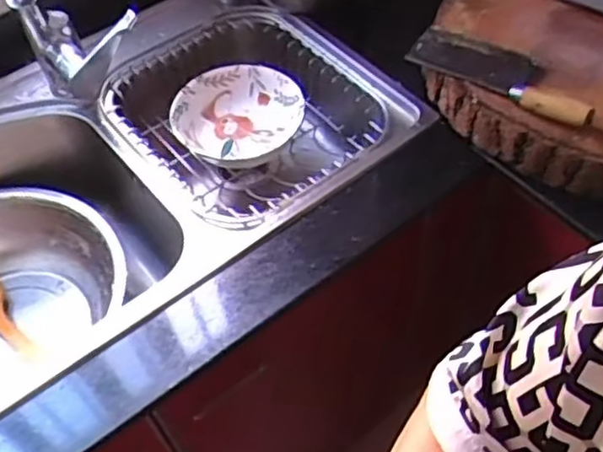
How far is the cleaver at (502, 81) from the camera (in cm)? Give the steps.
Edges: (419, 37), (593, 111)
Actual span ≈ 22.5 cm
Apparent span = √((593 − 419)² + (111 − 37)²) = 189 px
Focal length ≈ 670 px
Distance from the camera = focal length × actual span ÷ apparent span = 670 × 22.5 ÷ 189 = 79.8 cm
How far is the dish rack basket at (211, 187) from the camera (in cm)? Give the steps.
Edges: (101, 97), (386, 124)
Actual span ≈ 40.1 cm
Apparent span = √((386 − 101)² + (124 − 97)²) = 286 px
Distance from the camera = focal length × actual span ÷ apparent span = 670 × 40.1 ÷ 286 = 93.9 cm
